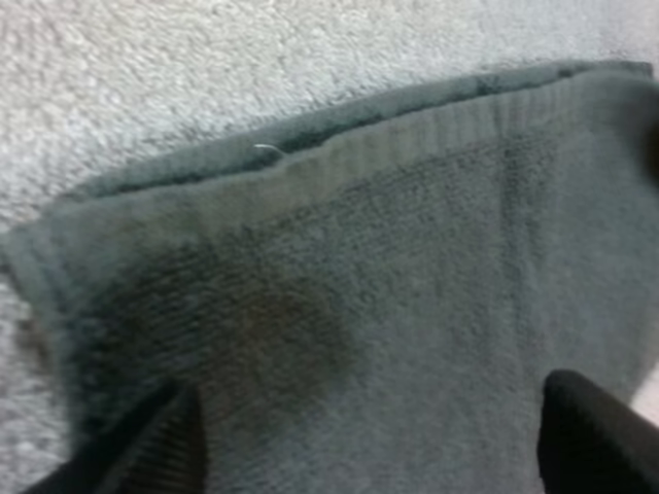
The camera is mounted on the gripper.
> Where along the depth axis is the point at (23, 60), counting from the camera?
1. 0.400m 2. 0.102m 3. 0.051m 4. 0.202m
2
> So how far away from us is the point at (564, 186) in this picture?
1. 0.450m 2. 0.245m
2
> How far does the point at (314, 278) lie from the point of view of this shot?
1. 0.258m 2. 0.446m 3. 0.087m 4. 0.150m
4
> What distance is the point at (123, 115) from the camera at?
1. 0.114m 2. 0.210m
1
